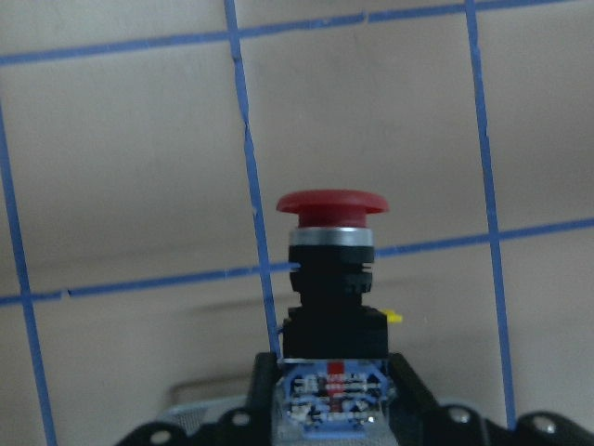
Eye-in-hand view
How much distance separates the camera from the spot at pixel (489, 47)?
approximately 16.7 in
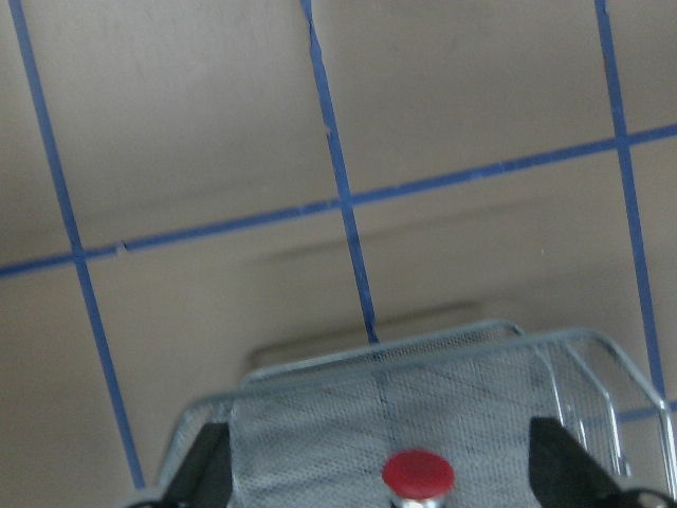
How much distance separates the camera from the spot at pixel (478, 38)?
approximately 16.4 in
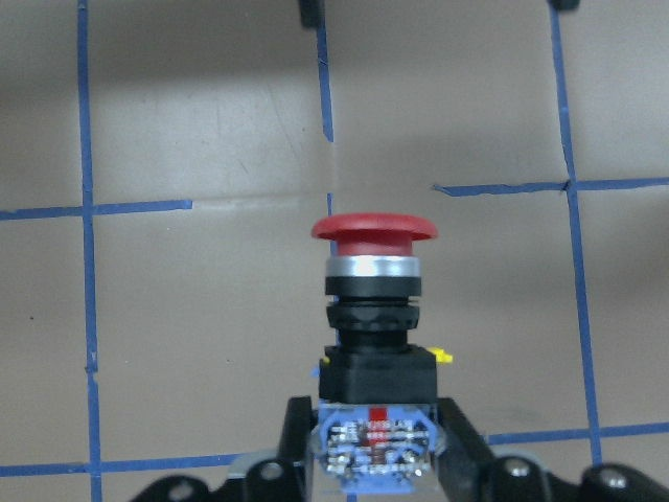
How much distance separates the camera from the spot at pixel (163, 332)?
approximately 18.3 in
